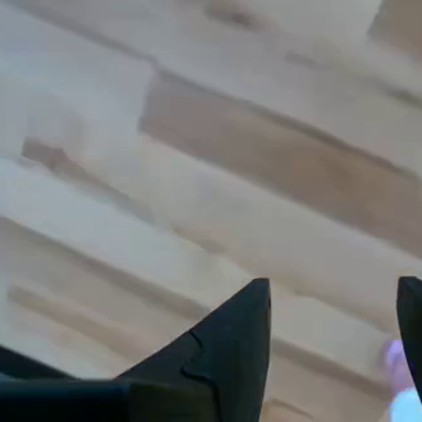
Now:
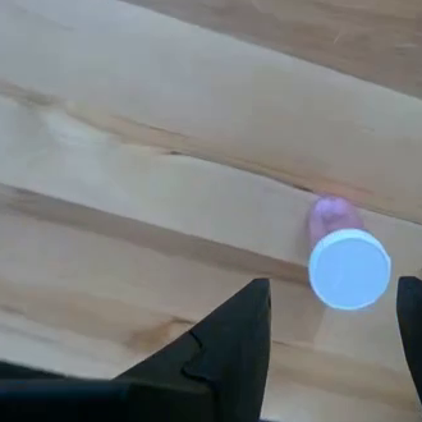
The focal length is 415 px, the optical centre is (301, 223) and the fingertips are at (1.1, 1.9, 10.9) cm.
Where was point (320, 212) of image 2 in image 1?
[393, 353]
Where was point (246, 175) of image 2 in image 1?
[347, 318]
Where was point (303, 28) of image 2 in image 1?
[400, 230]
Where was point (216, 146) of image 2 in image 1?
[330, 294]
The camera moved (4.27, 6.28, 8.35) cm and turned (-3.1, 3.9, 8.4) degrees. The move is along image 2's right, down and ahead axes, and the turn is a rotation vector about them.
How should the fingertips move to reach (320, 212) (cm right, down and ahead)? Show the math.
In image 1: (393, 353)
Lens distortion: small
Without the rotation = (393, 353) rotated by (3.1, -3.9, -8.4) degrees = (379, 315)
Disparity in y = 315 − 212 = 103 px
Pixels from centre = 315 − 223 = 92 px
Depth = (focal length × move down − pixels from centre × move ahead) / disparity = (415 × 6.28 − 92 × 8.35) / 103 = (2606.2 − 768.2) / 103 = 1838 / 103 = 17.8 cm
Right of the camera = (x − centre x) × depth / focal length = (320 − 301) × 17.8 / 415 = 0.8 cm
Down from the camera = (y − centre y) × depth / focal length = (212 − 223) × 17.8 / 415 = -0.5 cm
From the fingertips = (right, down, depth) − fingertips = (0.8, -0.5, 17.8) − (1.1, 1.9, 10.9) = (-0.3, -2.4, 6.9) cm
If I closed now, would that point be between the fingertips? no
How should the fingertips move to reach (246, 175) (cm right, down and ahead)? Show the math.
In image 1: (347, 318)
Lens distortion: small
Without the rotation = (347, 318) rotated by (3.1, -3.9, -8.4) degrees = (330, 289)
Disparity in y = 289 − 175 = 114 px
Pixels from centre = 289 − 223 = 66 px
Depth = (focal length × move down − pixels from centre × move ahead) / disparity = (415 × 6.28 − 66 × 8.35) / 114 = (2606.2 − 551.1) / 114 = 2055.1 / 114 = 18.0 cm
Right of the camera = (x − centre x) × depth / focal length = (246 − 301) × 18.0 / 415 = -2.4 cm
Down from the camera = (y − centre y) × depth / focal length = (175 − 223) × 18.0 / 415 = -2.1 cm
From the fingertips = (right, down, depth) − fingertips = (-2.4, -2.1, 18.0) − (1.1, 1.9, 10.9) = (-3.5, -4.0, 7.1) cm
If I closed now, would that point be between the fingertips? no
